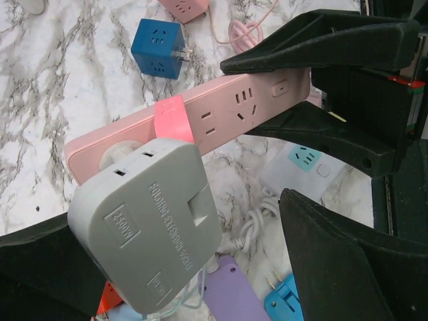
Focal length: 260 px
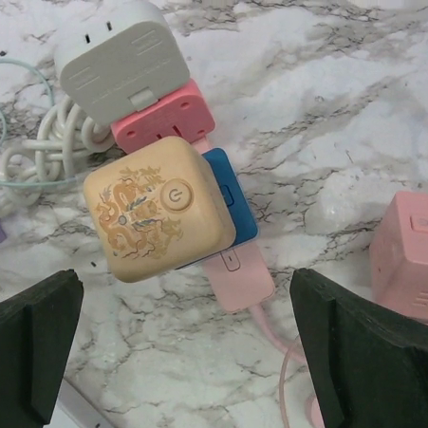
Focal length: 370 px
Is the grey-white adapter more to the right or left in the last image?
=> left
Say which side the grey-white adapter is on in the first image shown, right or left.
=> left
